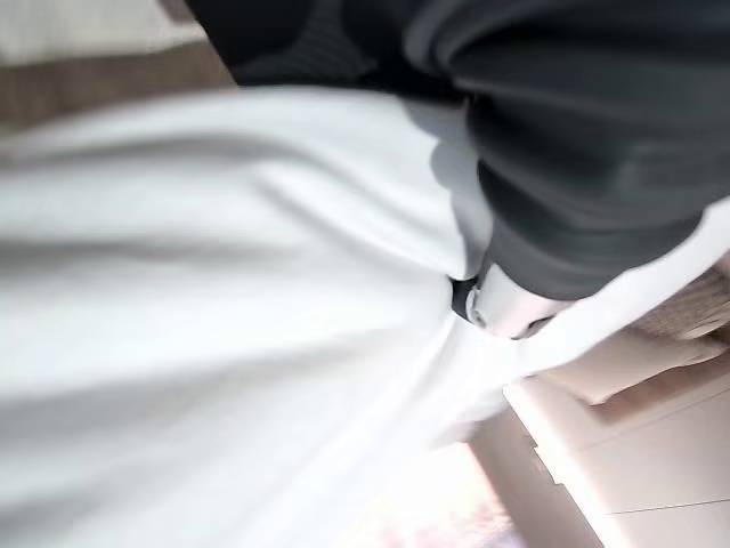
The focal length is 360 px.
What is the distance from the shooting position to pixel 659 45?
0.09 meters

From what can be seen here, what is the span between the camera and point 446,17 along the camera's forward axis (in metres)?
0.11

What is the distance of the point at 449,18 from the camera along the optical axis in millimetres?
111

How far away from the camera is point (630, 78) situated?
9.8 centimetres

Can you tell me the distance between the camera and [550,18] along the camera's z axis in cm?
10.0

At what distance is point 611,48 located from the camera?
96 millimetres
